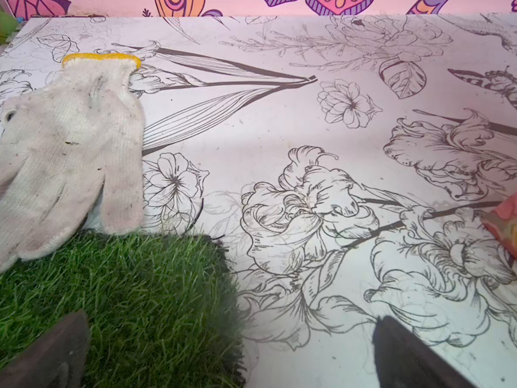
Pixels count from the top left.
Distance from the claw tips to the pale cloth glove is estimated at 19 centimeters.
